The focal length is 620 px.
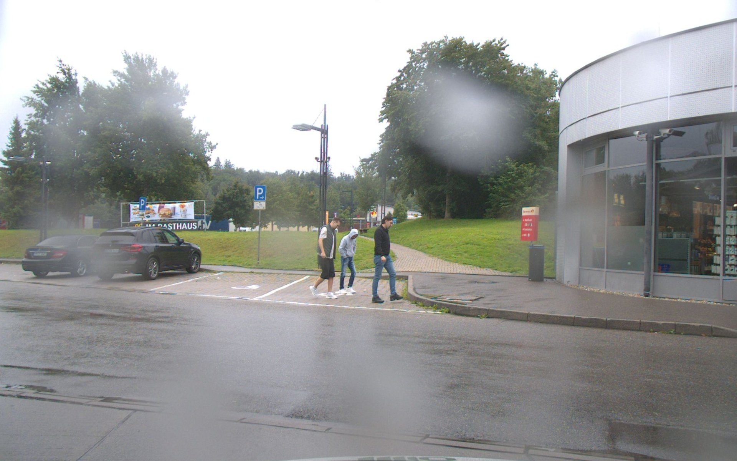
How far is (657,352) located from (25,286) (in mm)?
17078

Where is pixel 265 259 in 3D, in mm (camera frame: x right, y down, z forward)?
(-4806, 1384, 27211)

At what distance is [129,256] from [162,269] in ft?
5.27

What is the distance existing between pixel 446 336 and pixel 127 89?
4971 centimetres

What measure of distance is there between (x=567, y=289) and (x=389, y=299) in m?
4.48

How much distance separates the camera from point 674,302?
39.9ft

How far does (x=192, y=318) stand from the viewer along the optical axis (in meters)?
11.1

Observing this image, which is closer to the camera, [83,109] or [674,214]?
[674,214]

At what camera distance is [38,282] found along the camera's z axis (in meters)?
20.2

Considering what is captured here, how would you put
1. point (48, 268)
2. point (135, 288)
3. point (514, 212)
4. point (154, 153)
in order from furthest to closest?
1. point (154, 153)
2. point (514, 212)
3. point (48, 268)
4. point (135, 288)

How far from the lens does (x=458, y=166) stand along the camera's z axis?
5049 centimetres

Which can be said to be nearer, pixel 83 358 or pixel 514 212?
pixel 83 358

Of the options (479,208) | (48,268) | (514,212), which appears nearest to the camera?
(48,268)

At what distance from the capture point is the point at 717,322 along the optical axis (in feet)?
31.9

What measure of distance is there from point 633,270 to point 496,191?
2763 centimetres

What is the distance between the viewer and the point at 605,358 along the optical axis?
7696mm

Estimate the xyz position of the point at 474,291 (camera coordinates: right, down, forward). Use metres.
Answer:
(2.30, 1.41, 14.25)

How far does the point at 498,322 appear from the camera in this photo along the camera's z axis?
34.4 feet

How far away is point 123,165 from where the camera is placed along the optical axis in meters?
51.7

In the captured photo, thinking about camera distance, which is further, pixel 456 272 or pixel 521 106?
pixel 521 106

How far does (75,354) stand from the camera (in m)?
7.66

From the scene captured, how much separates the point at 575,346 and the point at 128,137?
50.4 m

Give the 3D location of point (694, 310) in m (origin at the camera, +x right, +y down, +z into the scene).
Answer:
(5.74, 1.43, 11.13)
